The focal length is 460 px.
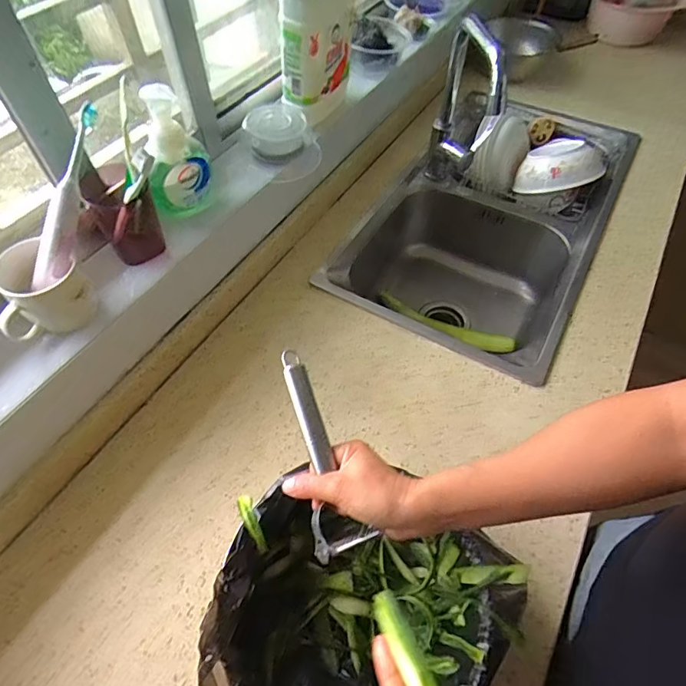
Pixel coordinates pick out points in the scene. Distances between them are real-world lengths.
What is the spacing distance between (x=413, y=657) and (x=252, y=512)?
0.203 meters

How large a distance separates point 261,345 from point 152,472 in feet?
0.755

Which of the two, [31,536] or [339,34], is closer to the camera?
[31,536]

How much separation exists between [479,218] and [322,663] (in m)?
0.824

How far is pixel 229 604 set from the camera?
1.262 feet

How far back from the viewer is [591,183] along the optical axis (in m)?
0.914

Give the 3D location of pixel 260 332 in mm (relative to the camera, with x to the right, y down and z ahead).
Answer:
(-128, -16, 709)

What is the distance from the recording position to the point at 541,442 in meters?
0.343

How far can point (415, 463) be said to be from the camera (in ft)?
1.919

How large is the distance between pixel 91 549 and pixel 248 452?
0.203 m

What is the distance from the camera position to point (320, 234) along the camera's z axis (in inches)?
33.51

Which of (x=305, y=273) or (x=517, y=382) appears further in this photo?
(x=305, y=273)

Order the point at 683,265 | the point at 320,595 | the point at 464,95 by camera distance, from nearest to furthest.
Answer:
1. the point at 320,595
2. the point at 464,95
3. the point at 683,265

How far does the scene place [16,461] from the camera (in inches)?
28.08

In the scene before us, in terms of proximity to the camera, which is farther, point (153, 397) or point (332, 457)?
point (153, 397)

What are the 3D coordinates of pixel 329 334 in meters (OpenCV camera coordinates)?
(-0.021, -0.014, 0.708)

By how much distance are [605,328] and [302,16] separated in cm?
64.3

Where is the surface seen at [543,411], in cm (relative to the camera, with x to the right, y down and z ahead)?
(27.6, 9.4, 63.0)

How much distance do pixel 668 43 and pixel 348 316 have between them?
1.226 meters

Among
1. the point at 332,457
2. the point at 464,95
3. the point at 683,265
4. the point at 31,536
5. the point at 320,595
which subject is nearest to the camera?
the point at 332,457

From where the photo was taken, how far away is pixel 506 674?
459 mm

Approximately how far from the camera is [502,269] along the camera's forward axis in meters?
1.015

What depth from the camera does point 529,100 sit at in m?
1.073
